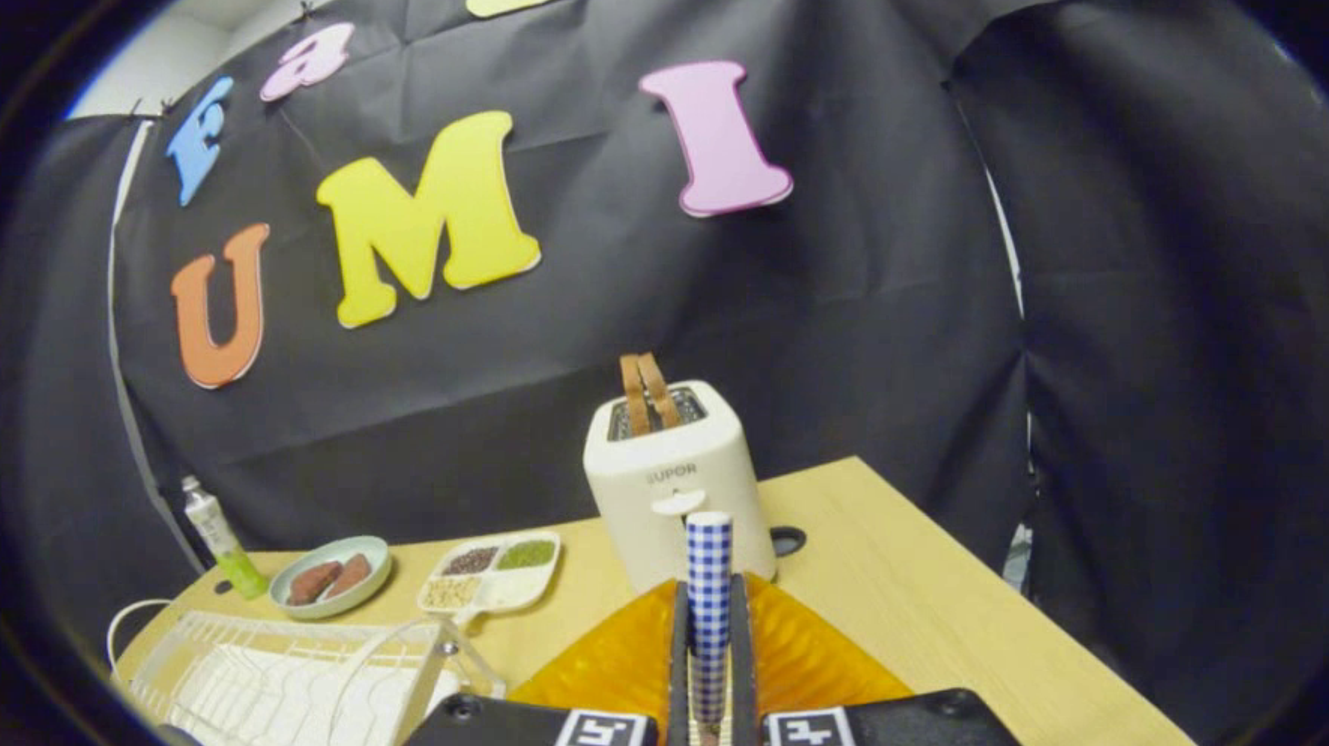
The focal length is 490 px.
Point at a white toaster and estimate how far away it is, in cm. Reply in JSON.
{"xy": [676, 478], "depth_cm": 30.6}
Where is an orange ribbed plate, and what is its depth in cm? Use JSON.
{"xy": [811, 658], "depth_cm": 8.7}
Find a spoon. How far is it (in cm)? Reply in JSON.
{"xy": [708, 605], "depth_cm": 11.7}
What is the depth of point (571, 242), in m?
0.600
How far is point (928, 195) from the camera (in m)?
0.611
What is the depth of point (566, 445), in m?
0.634
